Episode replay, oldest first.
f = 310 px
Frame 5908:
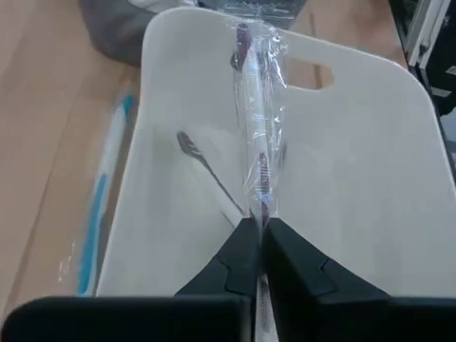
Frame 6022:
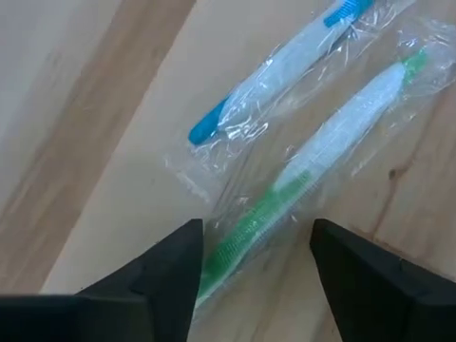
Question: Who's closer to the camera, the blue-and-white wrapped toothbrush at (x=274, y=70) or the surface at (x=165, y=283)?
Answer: surface at (x=165, y=283)

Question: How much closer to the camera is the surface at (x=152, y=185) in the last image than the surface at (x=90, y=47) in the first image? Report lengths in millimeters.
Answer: 112

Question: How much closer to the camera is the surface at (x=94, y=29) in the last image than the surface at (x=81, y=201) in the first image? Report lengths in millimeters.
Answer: 61

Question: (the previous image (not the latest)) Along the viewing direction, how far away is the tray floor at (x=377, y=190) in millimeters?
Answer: 171

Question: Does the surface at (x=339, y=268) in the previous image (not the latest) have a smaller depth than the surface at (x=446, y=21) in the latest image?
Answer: yes

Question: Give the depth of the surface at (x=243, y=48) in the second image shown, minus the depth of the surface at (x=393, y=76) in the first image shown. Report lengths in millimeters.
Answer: -53

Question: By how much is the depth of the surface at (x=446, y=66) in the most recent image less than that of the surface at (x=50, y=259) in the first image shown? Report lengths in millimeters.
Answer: 57

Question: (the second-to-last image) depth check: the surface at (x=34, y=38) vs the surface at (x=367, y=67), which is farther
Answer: surface at (x=34, y=38)

